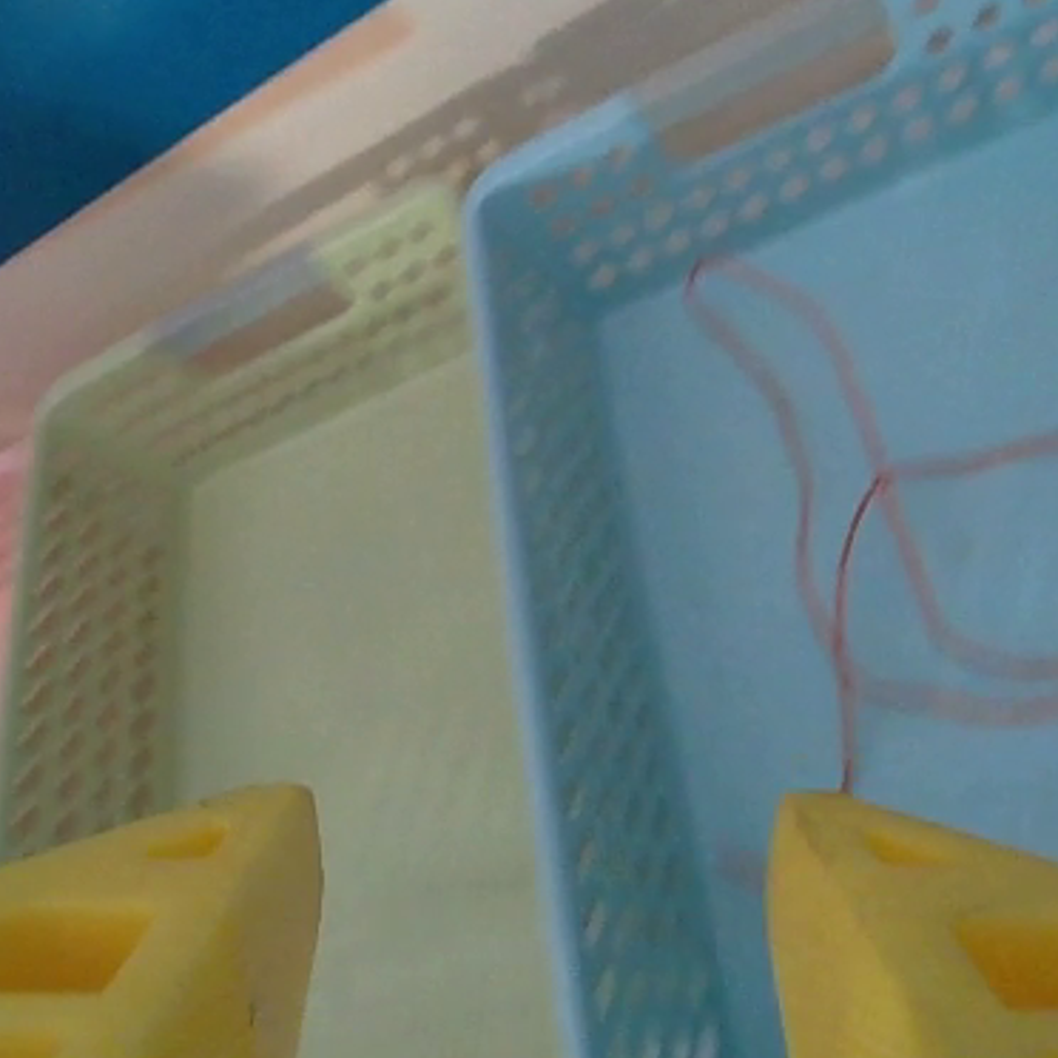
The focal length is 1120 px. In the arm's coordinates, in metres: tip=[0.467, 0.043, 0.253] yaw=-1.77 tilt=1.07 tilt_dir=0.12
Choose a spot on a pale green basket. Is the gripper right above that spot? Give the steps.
Pale green basket: pixel (260, 598)
Where the gripper would land: (1024, 994)
Offset right in the image ≈ -0.267 m
Offset up in the image ≈ 0.153 m
Image right, in the arm's axes = (cos(yaw), sin(yaw)) = (cos(-1.77), sin(-1.77)) = (-0.198, -0.980)
Image up, in the arm's axes = (-sin(yaw), cos(yaw)) = (0.980, -0.198)
Move = offset right × image right + offset up × image up = -0.267 × (-0.198, -0.980) + 0.153 × (0.980, -0.198) = (0.203, 0.231) m
Goal = tip + move = (0.467, 0.043) + (0.203, 0.231) = (0.670, 0.274) m
Distance to move = √(0.203² + 0.231²) = 0.308 m
Lined up (within 0.02 m)? 0.308 ≥ 0.02, so no
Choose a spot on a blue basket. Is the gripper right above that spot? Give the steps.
Blue basket: pixel (1056, 211)
Where the gripper would land: (1024, 994)
Offset right in the image ≈ 0.055 m
Offset up in the image ≈ 0.219 m
Image right, in the arm's axes = (cos(yaw), sin(yaw)) = (cos(-1.77), sin(-1.77)) = (-0.198, -0.980)
Image up, in the arm's axes = (-sin(yaw), cos(yaw)) = (0.980, -0.198)
Move = offset right × image right + offset up × image up = 0.055 × (-0.198, -0.980) + 0.219 × (0.980, -0.198) = (0.204, -0.097) m
Goal = tip + move = (0.467, 0.043) + (0.204, -0.097) = (0.671, -0.054) m
Distance to move = √(0.204² + (-0.097)²) = 0.226 m
Lined up (within 0.02 m)? 0.226 ≥ 0.02, so no
